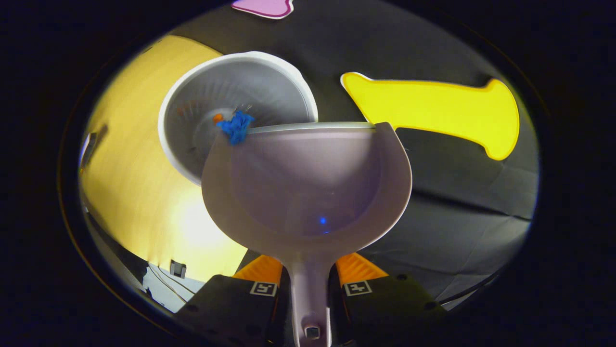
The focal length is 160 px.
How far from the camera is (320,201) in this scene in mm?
170

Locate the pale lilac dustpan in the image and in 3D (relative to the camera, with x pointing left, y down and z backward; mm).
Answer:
(308,193), at (1, 20, -175)

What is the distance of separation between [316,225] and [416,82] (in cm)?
22.6

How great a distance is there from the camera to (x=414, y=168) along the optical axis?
303 mm

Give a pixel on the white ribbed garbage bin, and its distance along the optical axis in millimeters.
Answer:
[270,91], 221 millimeters

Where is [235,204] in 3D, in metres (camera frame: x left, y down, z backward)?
(0.081, 0.033, -0.153)

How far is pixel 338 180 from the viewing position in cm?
17.3

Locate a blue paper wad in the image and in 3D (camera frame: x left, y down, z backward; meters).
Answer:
(235, 126), at (0.091, -0.072, -0.166)

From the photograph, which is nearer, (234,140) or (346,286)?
(346,286)

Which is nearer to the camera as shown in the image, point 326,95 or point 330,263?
point 330,263

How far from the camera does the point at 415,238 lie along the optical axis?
0.346 meters

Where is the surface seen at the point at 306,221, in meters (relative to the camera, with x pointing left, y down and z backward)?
(0.003, 0.054, -0.159)

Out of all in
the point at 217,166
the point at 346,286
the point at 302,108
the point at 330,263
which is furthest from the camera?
the point at 302,108

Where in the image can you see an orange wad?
(218,118)

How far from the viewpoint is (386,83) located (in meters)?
0.150

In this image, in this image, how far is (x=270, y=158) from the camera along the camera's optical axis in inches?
6.95

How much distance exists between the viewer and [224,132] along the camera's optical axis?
0.167m

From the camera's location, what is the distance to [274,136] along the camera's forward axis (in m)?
0.169

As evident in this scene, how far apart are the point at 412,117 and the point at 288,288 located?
10.31 inches

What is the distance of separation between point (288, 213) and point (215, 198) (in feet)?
0.264

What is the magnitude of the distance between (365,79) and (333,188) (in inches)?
7.14
